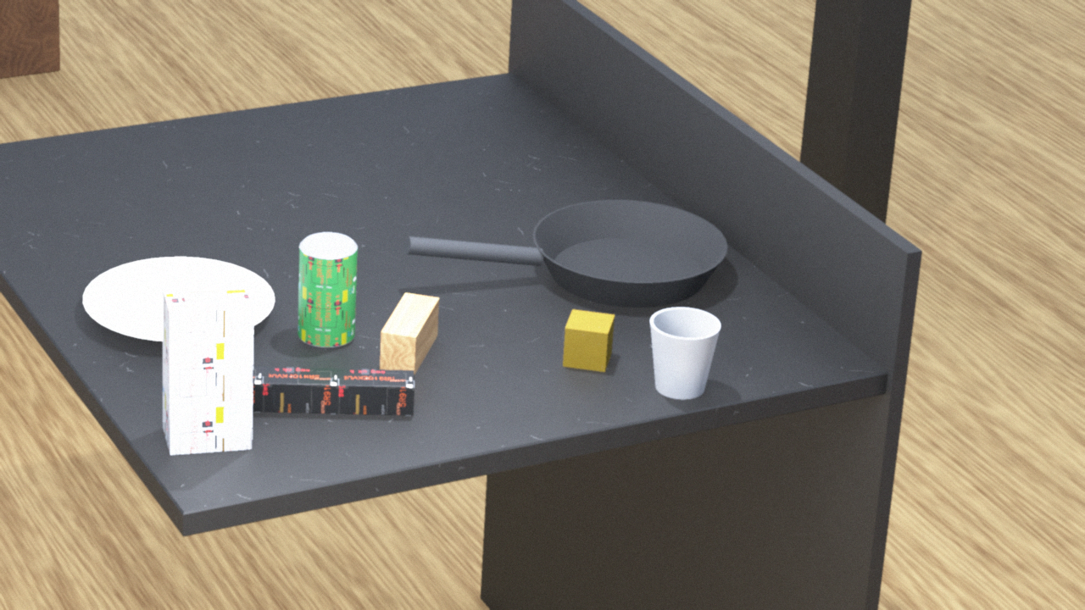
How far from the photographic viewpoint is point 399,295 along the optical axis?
11.664 feet

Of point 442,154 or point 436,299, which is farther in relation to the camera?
point 442,154

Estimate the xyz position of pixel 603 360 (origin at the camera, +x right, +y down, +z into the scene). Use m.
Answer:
(0.071, 0.064, 3.398)

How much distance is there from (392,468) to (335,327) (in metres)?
0.28

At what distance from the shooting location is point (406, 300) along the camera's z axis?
343.3 cm

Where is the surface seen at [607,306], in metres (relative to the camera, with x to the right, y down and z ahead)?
(0.078, 0.002, 3.559)

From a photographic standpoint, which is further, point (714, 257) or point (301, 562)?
point (301, 562)

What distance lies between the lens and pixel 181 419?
10.366 feet

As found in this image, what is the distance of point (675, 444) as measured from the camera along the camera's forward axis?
3952 mm

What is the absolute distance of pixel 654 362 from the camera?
335.4cm

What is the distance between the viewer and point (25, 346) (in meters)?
5.30

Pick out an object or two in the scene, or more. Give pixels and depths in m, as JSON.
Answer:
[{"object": "pan", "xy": [609, 252], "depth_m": 3.687}]

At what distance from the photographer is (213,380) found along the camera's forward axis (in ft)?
10.33

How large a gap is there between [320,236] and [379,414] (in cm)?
24.7

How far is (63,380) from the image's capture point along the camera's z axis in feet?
17.04

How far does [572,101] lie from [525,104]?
0.276 feet

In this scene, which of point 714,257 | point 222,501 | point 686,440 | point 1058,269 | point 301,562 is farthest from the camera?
point 1058,269

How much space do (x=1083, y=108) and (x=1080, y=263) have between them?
0.84 m
